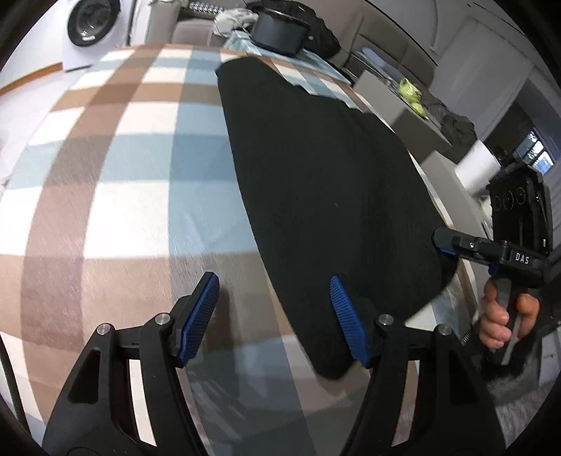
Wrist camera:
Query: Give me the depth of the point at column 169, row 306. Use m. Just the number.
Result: 0.13
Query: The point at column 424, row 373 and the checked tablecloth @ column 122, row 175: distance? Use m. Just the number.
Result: 0.25
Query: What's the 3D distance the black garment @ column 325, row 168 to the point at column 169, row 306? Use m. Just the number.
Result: 0.20
